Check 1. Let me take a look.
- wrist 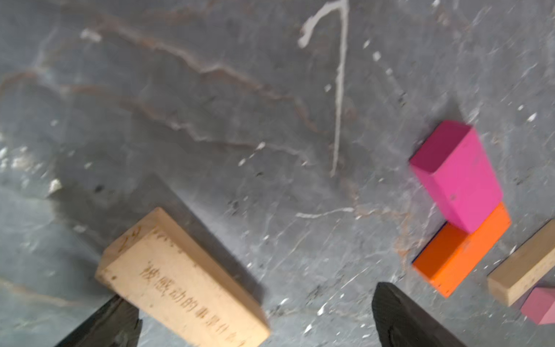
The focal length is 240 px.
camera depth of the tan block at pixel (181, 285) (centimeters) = 9
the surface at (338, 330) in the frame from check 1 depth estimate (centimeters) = 16
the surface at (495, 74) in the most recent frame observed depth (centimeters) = 14
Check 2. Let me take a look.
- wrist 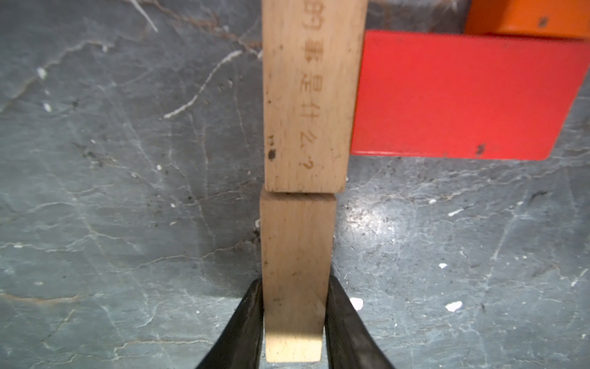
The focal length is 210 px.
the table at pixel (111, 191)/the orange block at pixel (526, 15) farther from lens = table
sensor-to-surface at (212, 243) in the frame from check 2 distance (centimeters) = 9
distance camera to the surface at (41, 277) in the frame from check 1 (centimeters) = 8
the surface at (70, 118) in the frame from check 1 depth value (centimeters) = 7
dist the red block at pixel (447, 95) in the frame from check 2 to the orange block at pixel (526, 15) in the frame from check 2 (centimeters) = 2
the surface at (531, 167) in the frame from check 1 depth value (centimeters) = 18
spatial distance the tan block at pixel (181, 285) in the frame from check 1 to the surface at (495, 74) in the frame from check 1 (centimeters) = 18
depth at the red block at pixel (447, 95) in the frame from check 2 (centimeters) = 5
